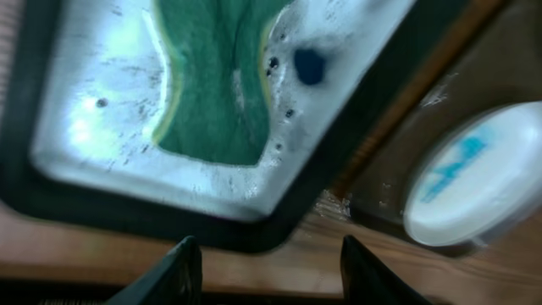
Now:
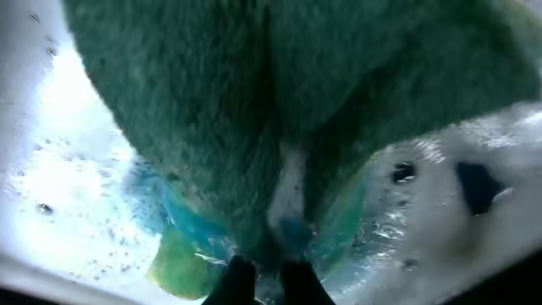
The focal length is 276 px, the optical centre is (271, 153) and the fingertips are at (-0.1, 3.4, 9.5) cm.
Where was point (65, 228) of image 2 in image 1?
[112, 116]
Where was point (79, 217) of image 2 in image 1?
[123, 104]
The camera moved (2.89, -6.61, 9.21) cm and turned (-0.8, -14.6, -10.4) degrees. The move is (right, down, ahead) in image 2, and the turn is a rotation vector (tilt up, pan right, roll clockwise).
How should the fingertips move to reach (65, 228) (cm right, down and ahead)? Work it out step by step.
In image 1: (112, 116)
Lens distortion: small
Corrected for the turn = (112, 116) rotated by (0.8, 14.6, 10.4) degrees = (203, 96)
Parallax in x = 203 − 65 = 138 px
Pixels from centre = 203 − 271 = -68 px
Depth = (focal length × move right − pixels from centre × move ahead) ÷ parallax = (276 × 2.89 − (-68) × 9.21) ÷ 138 = (797.64 − (-626.28)) ÷ 138 = 1423.92 ÷ 138 = 10.3 cm
Right of the camera = (x − centre x) × depth ÷ focal length = (65 − 271) × 10.3 ÷ 276 = -7.7 cm
Down from the camera = (y − centre y) × depth ÷ focal length = (228 − 153) × 10.3 ÷ 276 = 2.8 cm
Offset = (right, down, depth) − fingertips = (-7.7, 2.8, 10.3) − (-0.1, 3.4, 9.5) = (-7.6, -0.6, 0.8) cm
If I closed now, would that point be between the fingertips? no
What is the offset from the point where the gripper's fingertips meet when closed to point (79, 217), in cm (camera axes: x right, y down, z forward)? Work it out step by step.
In image 1: (123, 104)
Lens distortion: small
Corrected for the turn = (123, 104) rotated by (0.8, 14.6, 10.4) degrees = (214, 87)
Parallax in x = 214 − 79 = 135 px
Pixels from centre = 214 − 271 = -57 px
Depth = (focal length × move right − pixels from centre × move ahead) ÷ parallax = (276 × 2.89 − (-57) × 9.21) ÷ 135 = (797.64 − (-524.97)) ÷ 135 = 1322.61 ÷ 135 = 9.8 cm
Right of the camera = (x − centre x) × depth ÷ focal length = (79 − 271) × 9.8 ÷ 276 = -6.8 cm
Down from the camera = (y − centre y) × depth ÷ focal length = (217 − 153) × 9.8 ÷ 276 = 2.3 cm
Offset = (right, down, depth) − fingertips = (-6.8, 2.3, 9.8) − (-0.1, 3.4, 9.5) = (-6.7, -1.1, 0.3) cm
If I closed now, would that point be between the fingertips? no
